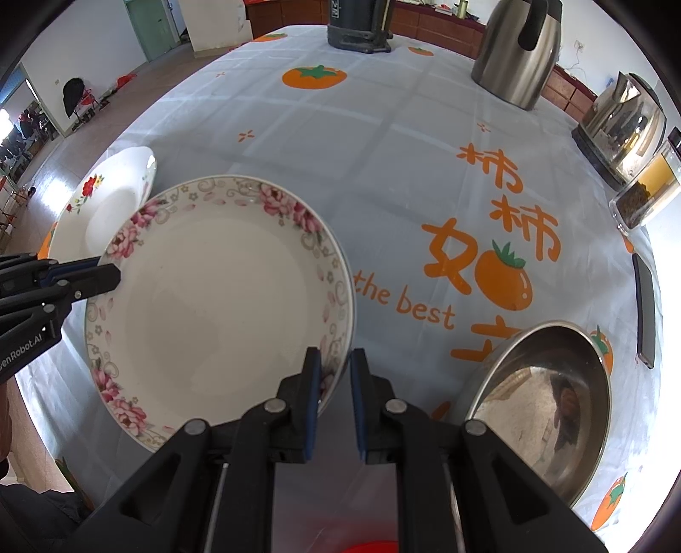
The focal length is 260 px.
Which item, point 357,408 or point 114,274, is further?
point 114,274

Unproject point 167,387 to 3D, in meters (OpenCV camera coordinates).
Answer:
(-0.107, 0.062, 0.135)

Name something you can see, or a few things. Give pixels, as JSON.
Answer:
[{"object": "steel bowl", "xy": [544, 408]}, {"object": "phone", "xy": [644, 314]}]

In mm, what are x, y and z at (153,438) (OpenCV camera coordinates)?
(-101, 83, 103)

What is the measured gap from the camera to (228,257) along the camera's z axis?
0.16 m

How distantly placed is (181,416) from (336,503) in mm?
110

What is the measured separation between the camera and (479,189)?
20.0cm

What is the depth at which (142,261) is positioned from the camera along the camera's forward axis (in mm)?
150

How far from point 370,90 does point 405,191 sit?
182mm

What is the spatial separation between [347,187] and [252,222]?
84 millimetres

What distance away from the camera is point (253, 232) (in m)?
0.16

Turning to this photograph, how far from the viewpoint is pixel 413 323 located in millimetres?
161

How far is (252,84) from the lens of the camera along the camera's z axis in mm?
274

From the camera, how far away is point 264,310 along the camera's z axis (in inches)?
5.94

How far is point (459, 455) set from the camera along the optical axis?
60 mm

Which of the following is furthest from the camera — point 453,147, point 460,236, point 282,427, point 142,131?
point 142,131

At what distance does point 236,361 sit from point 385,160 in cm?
20.1

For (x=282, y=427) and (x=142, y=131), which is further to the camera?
(x=142, y=131)
